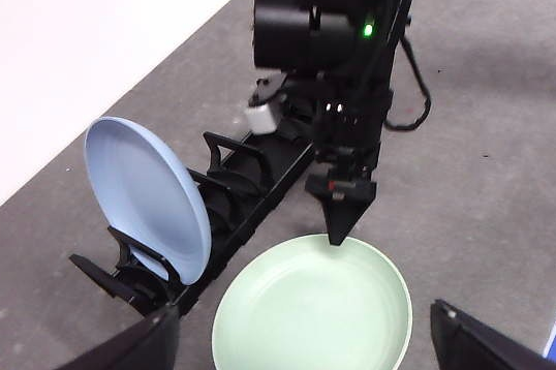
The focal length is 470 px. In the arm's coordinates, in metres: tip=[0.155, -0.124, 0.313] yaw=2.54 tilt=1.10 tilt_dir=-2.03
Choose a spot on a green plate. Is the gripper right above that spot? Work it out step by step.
Green plate: pixel (313, 331)
Where the gripper would land: below the picture
Gap right in the picture ≈ -0.078 m
Gap up in the picture ≈ 0.163 m
Picture right, in the arm's axes = (cos(yaw), sin(yaw)) = (cos(2.54), sin(2.54)) = (-0.824, 0.566)
Picture up, in the arm's axes = (-sin(yaw), cos(yaw)) = (-0.566, -0.824)
Move = gap right × picture right + gap up × picture up = -0.078 × (-0.824, 0.566) + 0.163 × (-0.566, -0.824) = (-0.028, -0.178) m
New position = tip + move = (0.155, -0.124) + (-0.028, -0.178) = (0.127, -0.302) m
Length of the move = √((-0.028)² + (-0.178)²) = 0.180 m
Lined up (within 0.02 m)? 0.180 ≥ 0.02, so no
